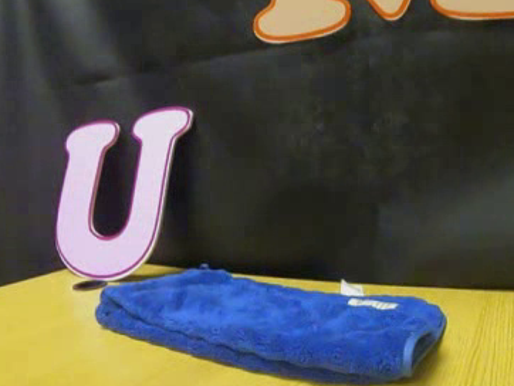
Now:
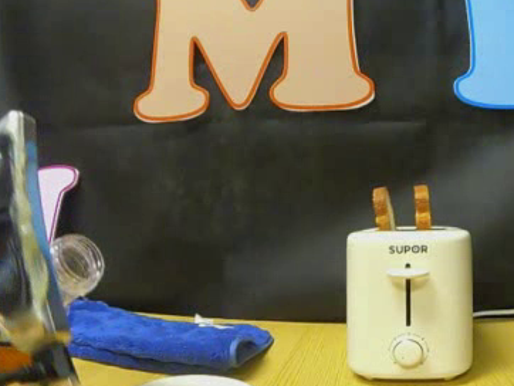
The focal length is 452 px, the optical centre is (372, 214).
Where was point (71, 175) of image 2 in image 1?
[184, 117]
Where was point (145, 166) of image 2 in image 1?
[274, 99]
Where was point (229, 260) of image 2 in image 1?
[383, 211]
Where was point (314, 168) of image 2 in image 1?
[496, 93]
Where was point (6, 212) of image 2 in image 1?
moved
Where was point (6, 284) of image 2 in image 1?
moved
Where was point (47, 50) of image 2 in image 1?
out of view
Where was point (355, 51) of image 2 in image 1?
out of view
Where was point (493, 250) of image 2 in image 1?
out of view
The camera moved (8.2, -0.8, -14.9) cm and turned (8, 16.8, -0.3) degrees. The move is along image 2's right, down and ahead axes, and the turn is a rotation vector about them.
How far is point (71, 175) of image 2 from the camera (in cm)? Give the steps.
In image 1: (184, 117)
Lens distortion: too large to triangulate
Depth: about 70.8 cm
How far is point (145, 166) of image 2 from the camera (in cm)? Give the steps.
In image 1: (274, 99)
Lens distortion: too large to triangulate
Depth: about 70.3 cm
